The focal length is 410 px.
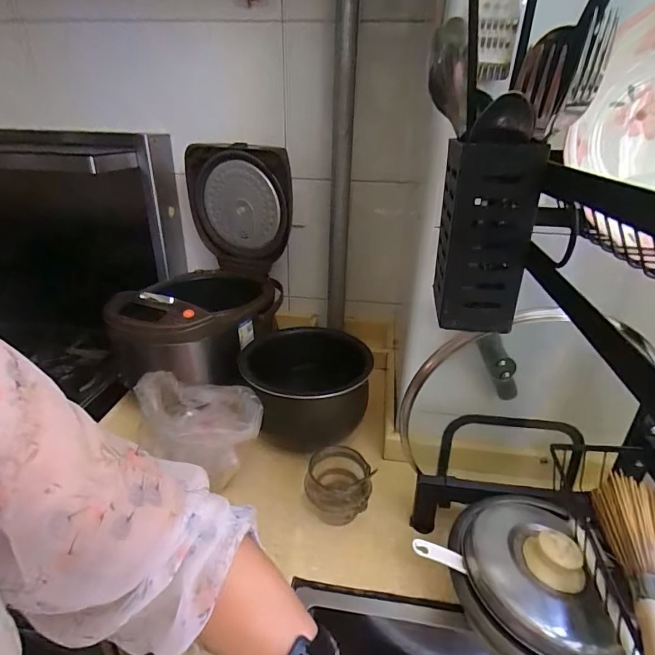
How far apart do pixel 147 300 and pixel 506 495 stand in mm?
648

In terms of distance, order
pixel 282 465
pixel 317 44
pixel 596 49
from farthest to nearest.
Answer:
pixel 317 44 > pixel 282 465 > pixel 596 49

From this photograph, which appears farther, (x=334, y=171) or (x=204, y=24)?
(x=204, y=24)

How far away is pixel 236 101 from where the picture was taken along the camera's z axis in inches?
50.89

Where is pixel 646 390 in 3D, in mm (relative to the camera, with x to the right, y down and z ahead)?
(112, 22, 145)

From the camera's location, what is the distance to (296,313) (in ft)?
3.722

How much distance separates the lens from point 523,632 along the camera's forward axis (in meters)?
0.394

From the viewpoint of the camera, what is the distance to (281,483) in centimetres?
66.4

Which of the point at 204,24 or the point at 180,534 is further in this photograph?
the point at 204,24

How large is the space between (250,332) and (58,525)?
1.921 ft

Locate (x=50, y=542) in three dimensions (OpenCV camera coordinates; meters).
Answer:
(-0.159, 0.123, 0.238)

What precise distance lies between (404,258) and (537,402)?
63.1cm

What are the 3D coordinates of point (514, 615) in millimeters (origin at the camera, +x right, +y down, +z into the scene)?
(181, 278, 401)

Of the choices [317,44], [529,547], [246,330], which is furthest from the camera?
[317,44]

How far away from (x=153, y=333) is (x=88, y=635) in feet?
1.537

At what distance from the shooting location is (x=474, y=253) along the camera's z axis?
0.917ft

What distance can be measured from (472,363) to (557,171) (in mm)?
512

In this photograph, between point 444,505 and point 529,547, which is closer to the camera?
point 529,547

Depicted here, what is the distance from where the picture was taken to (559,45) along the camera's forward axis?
0.212m

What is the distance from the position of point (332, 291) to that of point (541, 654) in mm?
1106

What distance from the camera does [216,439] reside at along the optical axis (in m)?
0.584

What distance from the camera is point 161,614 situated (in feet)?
1.018

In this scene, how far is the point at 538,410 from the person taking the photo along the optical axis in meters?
0.657
